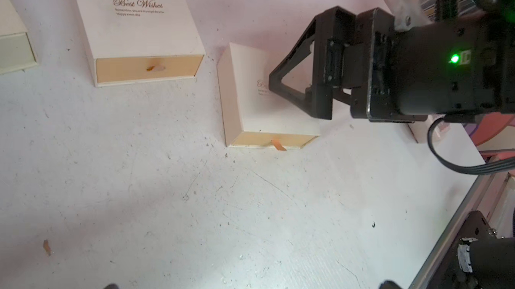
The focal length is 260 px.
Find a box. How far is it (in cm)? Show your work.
Position in the image: (144, 42)
Endpoints: (83, 27), (186, 3)
Size in pixels = sqrt((186 - 83)**2 + (27 - 3)**2) = 106 px
Real size ~ 9.2 cm
Depth = focal length * real size / size in pixels = 260 * 9.2 / 106 = 22.6 cm
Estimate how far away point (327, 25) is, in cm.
17.0
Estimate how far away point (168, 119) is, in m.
0.232
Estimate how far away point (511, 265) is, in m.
0.298
